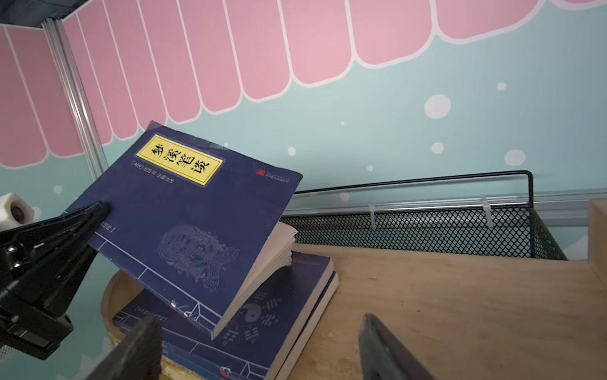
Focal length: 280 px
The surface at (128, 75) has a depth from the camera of 59.8 centimetres.
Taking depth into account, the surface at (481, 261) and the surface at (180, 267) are 26.5 centimetres apart.
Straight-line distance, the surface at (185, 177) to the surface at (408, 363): 21.8 centimetres.
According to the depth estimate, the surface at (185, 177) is 24.1 centimetres from the camera.
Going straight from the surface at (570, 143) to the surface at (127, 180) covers 49.6 centimetres.
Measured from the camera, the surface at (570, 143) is 38.2 centimetres away.
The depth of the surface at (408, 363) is 7.8 centimetres.
